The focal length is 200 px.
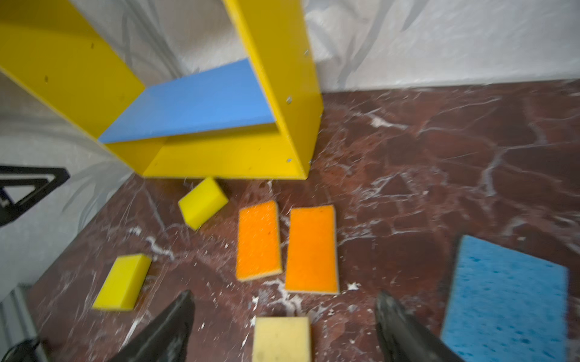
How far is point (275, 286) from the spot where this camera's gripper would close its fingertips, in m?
0.23

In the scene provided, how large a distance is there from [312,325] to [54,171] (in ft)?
1.27

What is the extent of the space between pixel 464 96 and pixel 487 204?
0.21 m

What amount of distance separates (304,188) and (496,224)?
259 mm

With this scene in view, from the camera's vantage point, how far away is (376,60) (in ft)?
1.50

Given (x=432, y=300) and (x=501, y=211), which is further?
(x=501, y=211)

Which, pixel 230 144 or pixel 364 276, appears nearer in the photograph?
pixel 364 276

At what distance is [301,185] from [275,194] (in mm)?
51

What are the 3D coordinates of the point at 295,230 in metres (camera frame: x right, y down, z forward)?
(0.020, 0.069, 0.314)

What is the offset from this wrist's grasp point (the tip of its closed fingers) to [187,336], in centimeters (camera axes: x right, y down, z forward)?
(-4.0, 1.2, -0.6)

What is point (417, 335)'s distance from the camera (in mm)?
66

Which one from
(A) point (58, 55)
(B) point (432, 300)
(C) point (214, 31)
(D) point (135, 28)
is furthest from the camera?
(D) point (135, 28)

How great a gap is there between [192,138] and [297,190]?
15.58 inches

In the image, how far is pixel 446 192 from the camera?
288 mm

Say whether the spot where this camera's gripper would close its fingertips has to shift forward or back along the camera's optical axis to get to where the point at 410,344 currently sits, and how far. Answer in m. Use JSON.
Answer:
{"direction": "back", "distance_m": 0.027}

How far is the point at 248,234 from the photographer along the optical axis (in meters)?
0.34

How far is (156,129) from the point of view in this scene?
406 mm

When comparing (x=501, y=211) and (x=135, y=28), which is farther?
(x=135, y=28)

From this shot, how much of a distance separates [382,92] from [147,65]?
0.74 metres

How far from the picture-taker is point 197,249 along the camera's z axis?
1.276 feet

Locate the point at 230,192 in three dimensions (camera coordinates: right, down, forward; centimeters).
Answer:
(-11.3, 1.9, 44.3)

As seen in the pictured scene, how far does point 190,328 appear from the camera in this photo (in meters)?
0.09

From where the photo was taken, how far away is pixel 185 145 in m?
0.60

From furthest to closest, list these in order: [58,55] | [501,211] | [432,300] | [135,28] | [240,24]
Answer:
1. [135,28]
2. [58,55]
3. [501,211]
4. [432,300]
5. [240,24]

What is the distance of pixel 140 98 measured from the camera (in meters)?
0.56

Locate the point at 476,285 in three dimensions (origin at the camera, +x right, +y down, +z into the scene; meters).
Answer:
(0.204, 0.101, 0.214)

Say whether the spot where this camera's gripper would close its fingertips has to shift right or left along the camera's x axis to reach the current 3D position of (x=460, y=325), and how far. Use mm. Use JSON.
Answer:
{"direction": "right", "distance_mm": 178}
